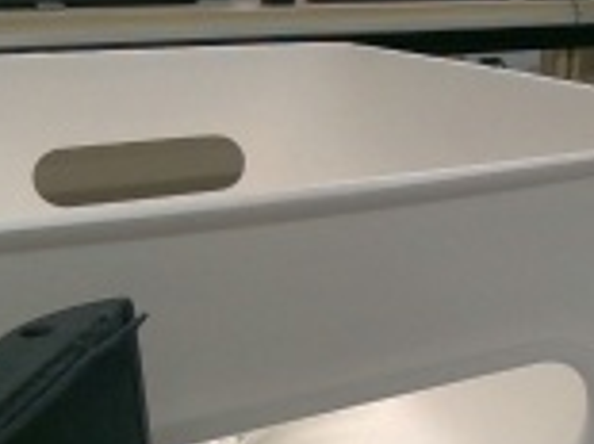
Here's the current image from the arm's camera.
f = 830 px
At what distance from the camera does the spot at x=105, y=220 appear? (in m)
approx. 0.112 meters
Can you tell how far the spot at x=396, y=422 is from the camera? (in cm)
approx. 32.5 centimeters
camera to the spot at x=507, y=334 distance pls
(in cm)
approx. 13.8 centimeters
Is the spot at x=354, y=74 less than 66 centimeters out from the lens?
yes
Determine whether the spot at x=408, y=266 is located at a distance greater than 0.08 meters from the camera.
yes
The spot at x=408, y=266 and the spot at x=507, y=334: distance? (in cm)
approx. 2.5 centimeters
